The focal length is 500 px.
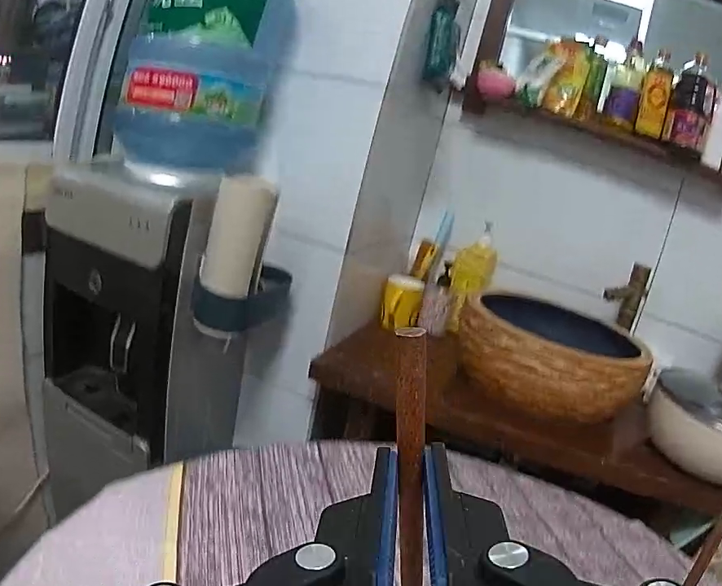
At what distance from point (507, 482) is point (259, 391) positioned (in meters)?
0.55

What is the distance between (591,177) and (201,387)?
3.056 ft

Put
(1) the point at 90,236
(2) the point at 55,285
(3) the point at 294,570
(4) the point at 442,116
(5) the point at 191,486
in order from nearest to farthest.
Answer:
(3) the point at 294,570 → (5) the point at 191,486 → (1) the point at 90,236 → (2) the point at 55,285 → (4) the point at 442,116

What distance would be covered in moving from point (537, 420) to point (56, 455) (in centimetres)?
93.5

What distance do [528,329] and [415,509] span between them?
0.96 m

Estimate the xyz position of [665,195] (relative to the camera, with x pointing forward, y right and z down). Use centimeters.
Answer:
(97.4, 68.5, -23.6)

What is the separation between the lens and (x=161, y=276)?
2.188 feet

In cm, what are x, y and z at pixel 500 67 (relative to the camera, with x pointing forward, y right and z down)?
(103.5, 30.7, -52.3)

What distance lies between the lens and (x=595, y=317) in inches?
42.20

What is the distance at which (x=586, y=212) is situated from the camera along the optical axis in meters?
1.05

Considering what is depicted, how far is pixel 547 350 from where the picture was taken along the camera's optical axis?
727 mm

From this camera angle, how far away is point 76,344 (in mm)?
818

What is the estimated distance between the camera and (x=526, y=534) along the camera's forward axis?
1.612ft

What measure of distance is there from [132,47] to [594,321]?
3.375ft

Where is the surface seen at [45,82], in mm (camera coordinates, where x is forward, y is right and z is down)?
(724, -585, -393)

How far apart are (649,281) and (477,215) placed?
43.6 cm

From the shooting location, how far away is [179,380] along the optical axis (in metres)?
0.77

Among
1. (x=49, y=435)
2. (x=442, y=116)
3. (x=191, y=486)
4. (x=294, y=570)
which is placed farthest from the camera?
(x=442, y=116)

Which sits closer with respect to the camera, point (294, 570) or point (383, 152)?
point (294, 570)

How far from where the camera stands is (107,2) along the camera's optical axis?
732mm

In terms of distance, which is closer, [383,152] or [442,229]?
[383,152]

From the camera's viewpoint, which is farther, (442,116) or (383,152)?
(442,116)

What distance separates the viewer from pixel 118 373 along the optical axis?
774mm
